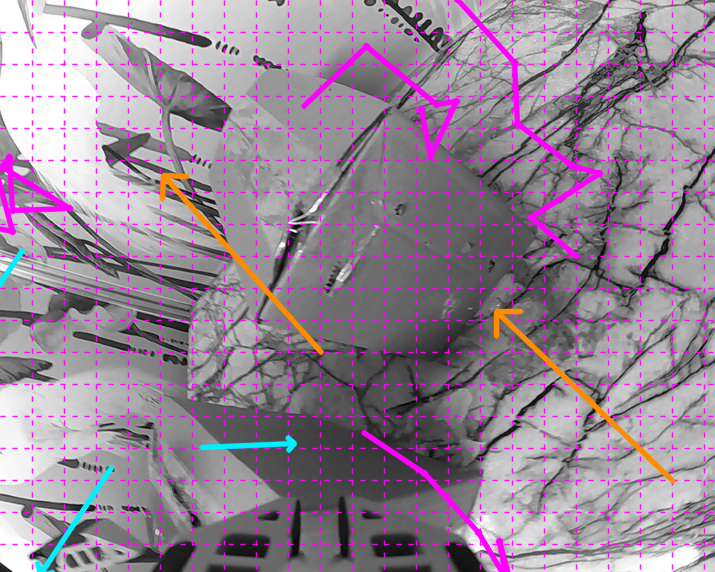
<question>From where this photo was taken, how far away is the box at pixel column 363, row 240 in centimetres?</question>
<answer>Somewhere near 18.9 cm.</answer>
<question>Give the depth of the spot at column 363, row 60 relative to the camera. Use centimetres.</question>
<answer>Depth: 40.8 cm.</answer>
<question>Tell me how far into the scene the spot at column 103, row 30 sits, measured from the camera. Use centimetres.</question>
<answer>Looks like 30.6 cm.</answer>
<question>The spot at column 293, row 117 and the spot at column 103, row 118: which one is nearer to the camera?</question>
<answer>The spot at column 293, row 117 is nearer.</answer>
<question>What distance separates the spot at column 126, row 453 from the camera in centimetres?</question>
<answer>The camera is 64.6 cm from the spot at column 126, row 453.</answer>
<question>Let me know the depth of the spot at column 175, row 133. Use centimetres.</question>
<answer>The depth is 47.4 cm.</answer>
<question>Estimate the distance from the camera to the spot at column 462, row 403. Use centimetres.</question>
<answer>Its depth is about 26.0 cm.</answer>
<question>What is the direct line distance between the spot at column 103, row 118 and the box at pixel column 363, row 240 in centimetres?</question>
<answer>About 46.0 cm.</answer>
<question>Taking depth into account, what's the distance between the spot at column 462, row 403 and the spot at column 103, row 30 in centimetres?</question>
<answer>I get 55.3 cm.</answer>
